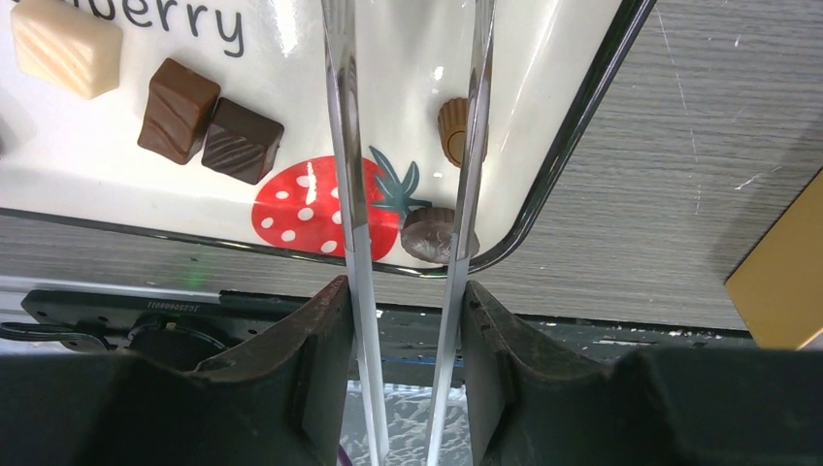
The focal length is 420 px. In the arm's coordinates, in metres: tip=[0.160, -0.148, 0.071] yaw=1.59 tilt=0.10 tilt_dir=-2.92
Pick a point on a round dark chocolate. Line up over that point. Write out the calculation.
Round dark chocolate: pixel (427, 230)
Where the gripper would land: (408, 184)
Offset right in the picture ≈ 0.009 m
Offset up in the picture ≈ -0.014 m
Picture right, in the arm's axes = (cos(yaw), sin(yaw)) = (cos(1.59), sin(1.59)) = (-0.019, 1.000)
Picture up, in the arm's axes = (-sin(yaw), cos(yaw)) = (-1.000, -0.019)
Move = offset right · picture right + offset up · picture up = 0.009 · (-0.019, 1.000) + (-0.014) · (-1.000, -0.019) = (0.014, 0.009) m
Goal = tip + move = (0.160, -0.148) + (0.014, 0.009) = (0.174, -0.139) m
Length of the move = √(0.014² + 0.009²) = 0.017 m
Already lined up (within 0.02 m)? 0.017 < 0.02, so yes
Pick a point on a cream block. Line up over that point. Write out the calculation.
Cream block: pixel (67, 41)
Where the gripper would land: (408, 184)
Offset right in the picture ≈ -0.112 m
Offset up in the picture ≈ 0.066 m
Picture right, in the arm's axes = (cos(yaw), sin(yaw)) = (cos(1.59), sin(1.59)) = (-0.019, 1.000)
Picture up, in the arm's axes = (-sin(yaw), cos(yaw)) = (-1.000, -0.019)
Move = offset right · picture right + offset up · picture up = -0.112 · (-0.019, 1.000) + 0.066 · (-1.000, -0.019) = (-0.064, -0.113) m
Goal = tip + move = (0.160, -0.148) + (-0.064, -0.113) = (0.096, -0.261) m
Length of the move = √((-0.064)² + (-0.113)²) = 0.130 m
Already lined up (within 0.02 m)? 0.130 ≥ 0.02, so no
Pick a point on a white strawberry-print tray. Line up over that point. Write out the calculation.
White strawberry-print tray: pixel (78, 174)
Where the gripper would land: (408, 184)
Offset right in the picture ≈ -0.156 m
Offset up in the picture ≈ 0.000 m
Picture right, in the arm's axes = (cos(yaw), sin(yaw)) = (cos(1.59), sin(1.59)) = (-0.019, 1.000)
Picture up, in the arm's axes = (-sin(yaw), cos(yaw)) = (-1.000, -0.019)
Move = offset right · picture right + offset up · picture up = -0.156 · (-0.019, 1.000) + 0.000 · (-1.000, -0.019) = (0.003, -0.156) m
Goal = tip + move = (0.160, -0.148) + (0.003, -0.156) = (0.163, -0.304) m
Length of the move = √(0.003² + (-0.156)²) = 0.156 m
Already lined up (within 0.02 m)? 0.156 ≥ 0.02, so no
